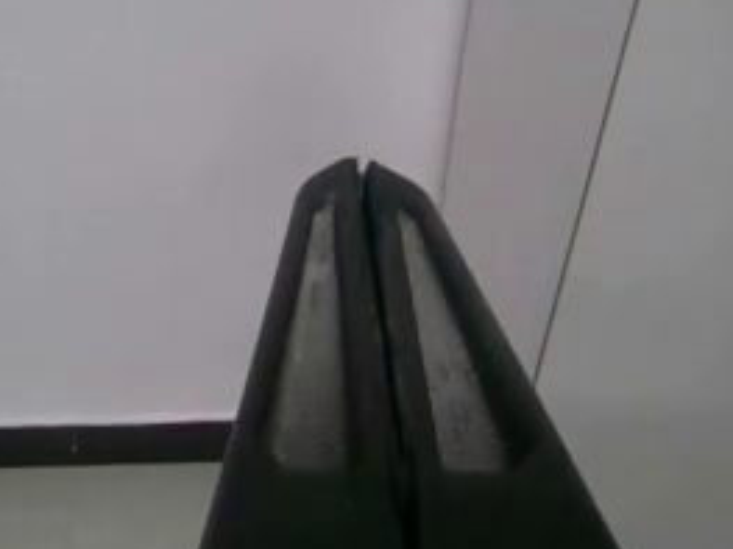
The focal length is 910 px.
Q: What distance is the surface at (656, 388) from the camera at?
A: 23.6 inches
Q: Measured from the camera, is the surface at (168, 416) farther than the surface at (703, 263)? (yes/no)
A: yes
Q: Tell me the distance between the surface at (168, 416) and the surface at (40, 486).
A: 6.0 inches
